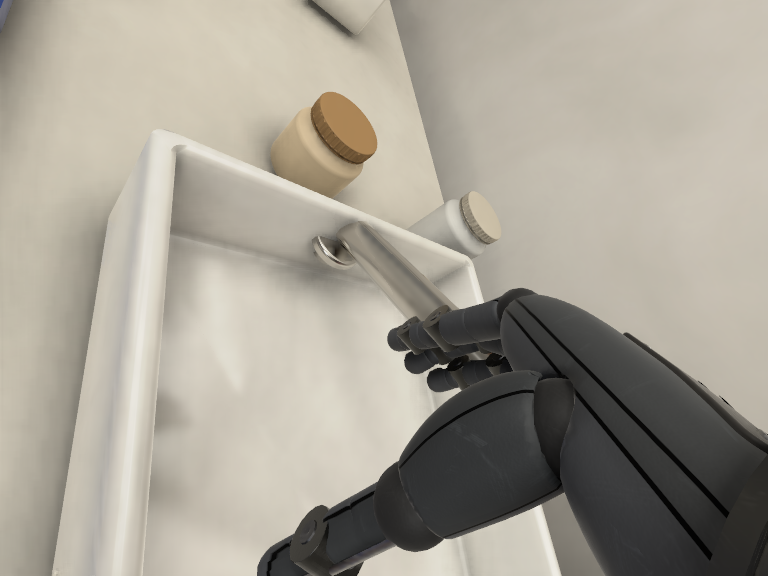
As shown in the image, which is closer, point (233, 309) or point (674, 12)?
point (233, 309)

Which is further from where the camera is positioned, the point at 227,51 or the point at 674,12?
the point at 674,12

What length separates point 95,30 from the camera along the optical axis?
0.348m

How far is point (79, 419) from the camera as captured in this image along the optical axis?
0.214 metres

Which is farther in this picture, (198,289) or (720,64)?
(720,64)

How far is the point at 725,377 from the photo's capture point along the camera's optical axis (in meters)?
0.472

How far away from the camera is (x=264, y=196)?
275 millimetres

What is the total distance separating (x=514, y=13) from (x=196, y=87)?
0.705 m

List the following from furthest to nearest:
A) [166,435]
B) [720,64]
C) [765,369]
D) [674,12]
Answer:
[674,12] > [720,64] > [765,369] > [166,435]

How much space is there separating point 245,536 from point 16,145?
0.302m

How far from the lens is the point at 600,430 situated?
0.207 ft

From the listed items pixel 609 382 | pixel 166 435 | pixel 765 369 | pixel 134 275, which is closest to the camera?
pixel 609 382

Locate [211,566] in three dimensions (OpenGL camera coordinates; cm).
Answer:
(-10.0, -16.2, -22.9)

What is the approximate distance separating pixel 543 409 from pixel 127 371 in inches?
6.54

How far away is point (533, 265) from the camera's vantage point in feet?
2.210

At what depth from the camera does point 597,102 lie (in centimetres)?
64.7

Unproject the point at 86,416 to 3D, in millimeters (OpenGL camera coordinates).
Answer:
(-152, -66, -202)

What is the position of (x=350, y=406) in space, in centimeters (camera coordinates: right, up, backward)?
(-2.9, -10.4, -34.5)

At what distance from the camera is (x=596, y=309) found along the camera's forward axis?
0.589 metres

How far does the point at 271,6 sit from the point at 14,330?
0.549 meters

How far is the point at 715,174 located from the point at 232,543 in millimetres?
667

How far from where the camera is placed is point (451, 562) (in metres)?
0.353

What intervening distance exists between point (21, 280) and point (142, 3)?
32.5 cm
